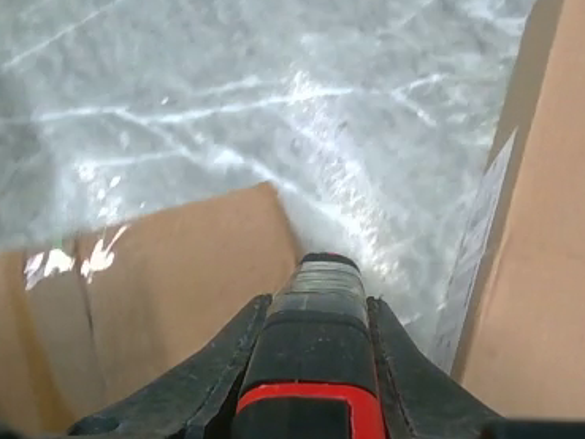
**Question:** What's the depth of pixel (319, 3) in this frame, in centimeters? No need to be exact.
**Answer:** From the lens, pixel (319, 3) is about 34 centimeters away.

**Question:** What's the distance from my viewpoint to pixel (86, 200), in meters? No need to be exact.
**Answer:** Along the camera's viewing axis, pixel (86, 200) is 0.33 meters out.

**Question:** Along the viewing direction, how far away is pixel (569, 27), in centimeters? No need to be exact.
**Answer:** Relative to the camera, pixel (569, 27) sits at a depth of 21 centimeters.

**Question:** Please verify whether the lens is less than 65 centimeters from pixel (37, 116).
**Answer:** yes

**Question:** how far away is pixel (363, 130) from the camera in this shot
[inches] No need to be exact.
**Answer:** From the viewpoint of this photo, pixel (363, 130) is 13 inches away.

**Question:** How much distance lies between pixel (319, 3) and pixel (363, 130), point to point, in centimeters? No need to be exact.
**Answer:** The segment joining pixel (319, 3) and pixel (363, 130) has a length of 8 centimeters.

